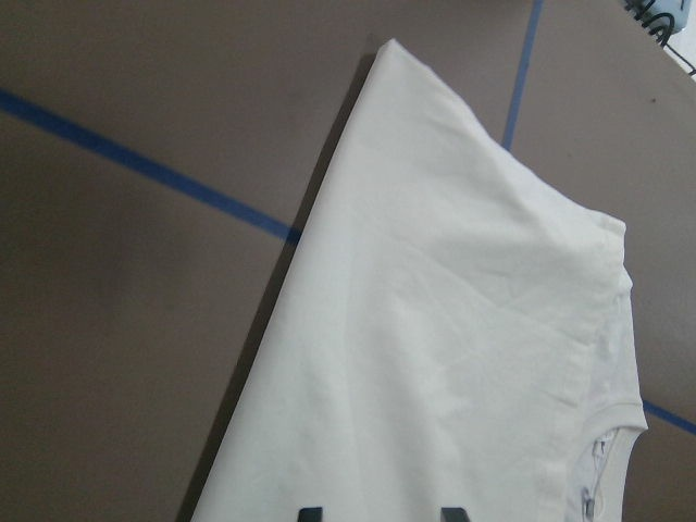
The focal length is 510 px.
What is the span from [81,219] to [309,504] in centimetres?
19.4

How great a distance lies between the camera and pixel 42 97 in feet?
0.805

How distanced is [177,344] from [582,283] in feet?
1.077

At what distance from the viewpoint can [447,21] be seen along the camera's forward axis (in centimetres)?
39.5

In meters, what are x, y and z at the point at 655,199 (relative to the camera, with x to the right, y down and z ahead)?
(0.311, -0.065, 0.512)

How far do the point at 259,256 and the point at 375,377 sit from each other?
105 mm

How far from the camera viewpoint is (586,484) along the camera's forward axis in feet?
1.304

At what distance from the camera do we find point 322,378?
11.71 inches

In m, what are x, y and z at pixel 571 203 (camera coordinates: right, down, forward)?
(0.194, -0.052, 0.440)

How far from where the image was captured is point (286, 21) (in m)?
0.322

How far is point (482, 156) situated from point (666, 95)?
1.014 feet

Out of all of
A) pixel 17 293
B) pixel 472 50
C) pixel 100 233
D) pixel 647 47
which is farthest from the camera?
pixel 647 47

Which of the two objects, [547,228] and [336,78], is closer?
[336,78]

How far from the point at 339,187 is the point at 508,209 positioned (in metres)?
0.151

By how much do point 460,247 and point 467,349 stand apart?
73 millimetres

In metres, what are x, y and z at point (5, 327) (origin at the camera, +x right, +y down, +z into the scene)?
(-0.152, 0.028, 0.224)

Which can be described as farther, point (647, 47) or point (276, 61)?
point (647, 47)

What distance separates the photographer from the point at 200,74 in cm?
28.9

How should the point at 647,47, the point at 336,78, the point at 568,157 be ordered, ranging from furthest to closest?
the point at 647,47
the point at 568,157
the point at 336,78

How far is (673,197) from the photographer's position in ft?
1.740

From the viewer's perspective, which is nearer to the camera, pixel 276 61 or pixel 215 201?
pixel 215 201

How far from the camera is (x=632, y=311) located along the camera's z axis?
46.2 centimetres

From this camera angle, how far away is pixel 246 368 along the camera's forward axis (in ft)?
0.908
